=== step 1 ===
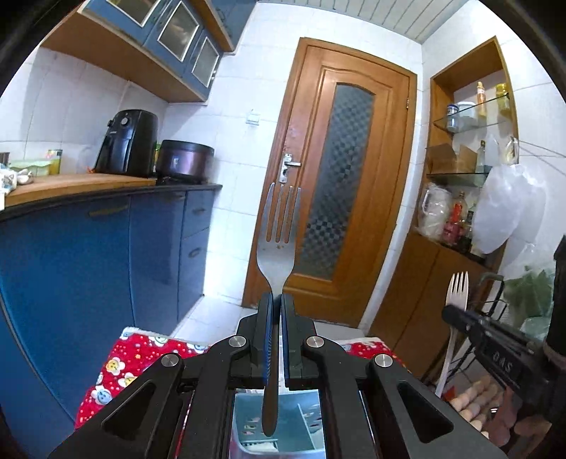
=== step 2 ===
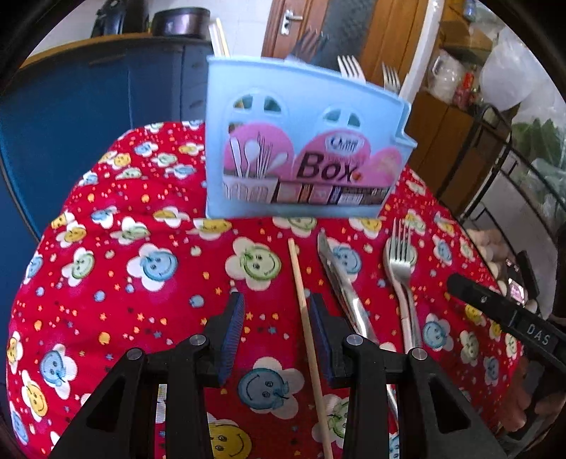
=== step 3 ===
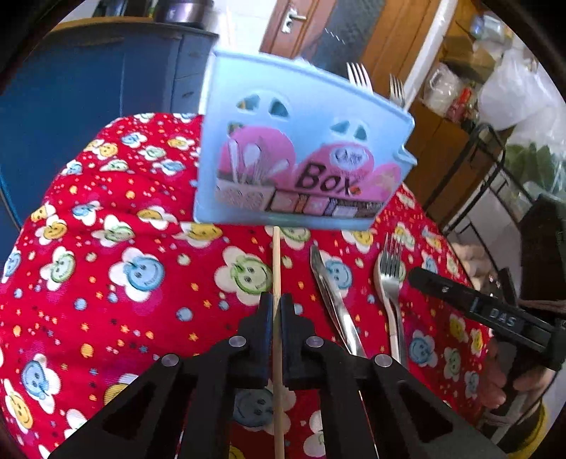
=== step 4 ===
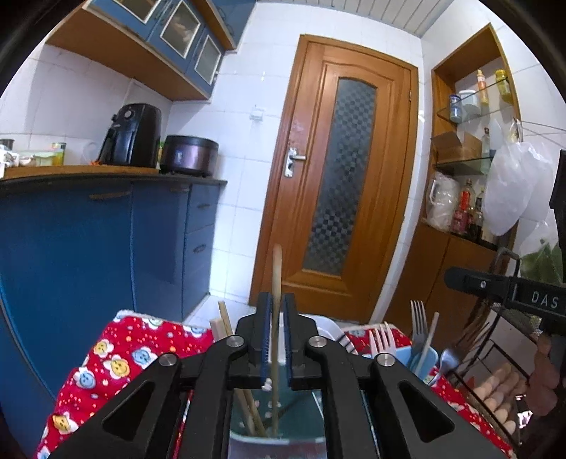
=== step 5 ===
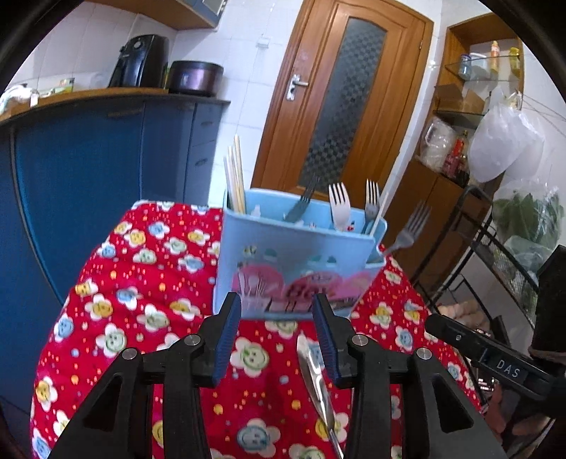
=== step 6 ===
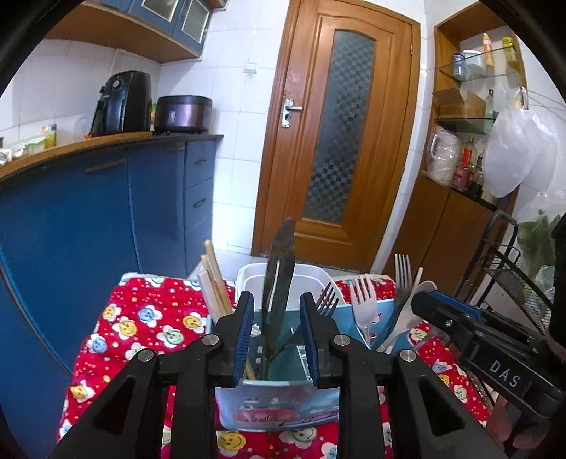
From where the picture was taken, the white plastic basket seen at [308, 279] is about 32.0cm away.
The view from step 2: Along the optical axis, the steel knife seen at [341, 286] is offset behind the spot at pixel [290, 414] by 6.2cm.
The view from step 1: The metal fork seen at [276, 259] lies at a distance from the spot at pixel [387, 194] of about 131.6cm.
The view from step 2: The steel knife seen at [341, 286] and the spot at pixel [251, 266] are 6.8cm apart.
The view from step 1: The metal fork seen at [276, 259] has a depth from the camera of 14.4cm.
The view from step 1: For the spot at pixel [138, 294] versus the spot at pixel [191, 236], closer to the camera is the spot at pixel [138, 294].
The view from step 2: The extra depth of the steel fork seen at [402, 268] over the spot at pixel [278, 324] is 4.5cm.
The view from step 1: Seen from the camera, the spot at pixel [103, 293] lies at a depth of 46.6cm.
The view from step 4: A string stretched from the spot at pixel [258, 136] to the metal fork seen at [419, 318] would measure 127.4cm.
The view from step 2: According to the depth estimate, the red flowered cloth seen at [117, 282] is 12.2cm from the camera.
